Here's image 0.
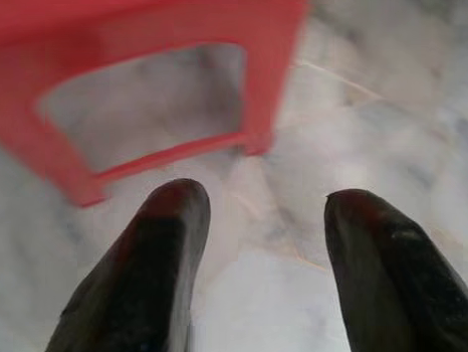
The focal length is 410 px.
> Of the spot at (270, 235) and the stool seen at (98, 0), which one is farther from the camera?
The spot at (270, 235)
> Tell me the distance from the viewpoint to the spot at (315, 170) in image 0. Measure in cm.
68.1 cm
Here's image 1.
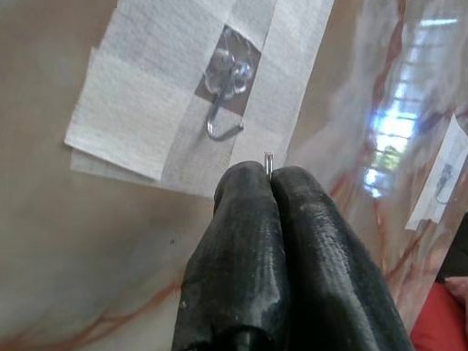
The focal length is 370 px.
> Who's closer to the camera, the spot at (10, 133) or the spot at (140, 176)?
The spot at (10, 133)
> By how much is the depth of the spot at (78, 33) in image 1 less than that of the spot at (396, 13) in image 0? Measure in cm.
69.3 cm
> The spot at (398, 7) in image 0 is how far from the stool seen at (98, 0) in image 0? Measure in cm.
73.8 cm
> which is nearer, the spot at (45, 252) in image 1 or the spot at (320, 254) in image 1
The spot at (320, 254) in image 1
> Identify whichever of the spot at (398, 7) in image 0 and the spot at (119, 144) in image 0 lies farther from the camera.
The spot at (398, 7) in image 0
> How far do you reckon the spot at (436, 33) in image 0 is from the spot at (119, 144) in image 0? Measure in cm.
64.6 cm
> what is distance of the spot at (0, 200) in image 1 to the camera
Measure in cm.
9.9 cm
